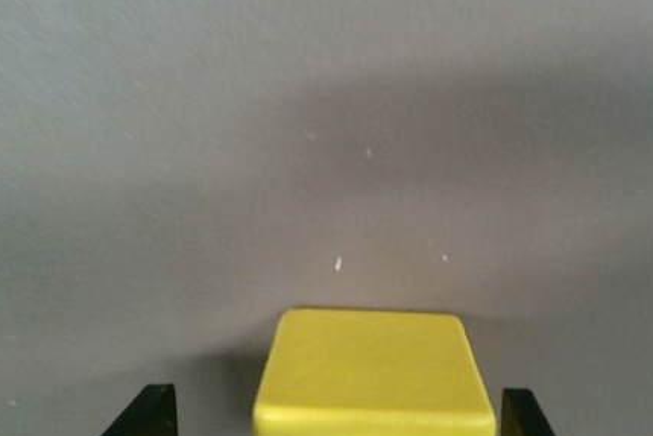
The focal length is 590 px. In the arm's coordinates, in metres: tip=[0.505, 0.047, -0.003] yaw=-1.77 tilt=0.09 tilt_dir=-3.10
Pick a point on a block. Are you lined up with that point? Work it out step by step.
Block: pixel (372, 432)
Going straight down, the gripper lands at: (344, 406)
Gap right in the image ≈ 0.007 m
Gap up in the image ≈ 0.019 m (measured parallel to the ground, though from here the point appears below the landing spot)
Image right, in the arm's axes = (cos(yaw), sin(yaw)) = (cos(-1.77), sin(-1.77)) = (-0.198, -0.980)
Image up, in the arm's axes = (-sin(yaw), cos(yaw)) = (0.980, -0.198)
Move = gap right · image right + gap up · image up = 0.007 · (-0.198, -0.980) + 0.019 · (0.980, -0.198) = (0.017, -0.011) m
Goal = tip + move = (0.505, 0.047) + (0.017, -0.011) = (0.522, 0.036) m
Length of the move = √(0.017² + (-0.011)²) = 0.02025 m
Lined up (within 0.02 m)? 0.02025 ≥ 0.02, so no
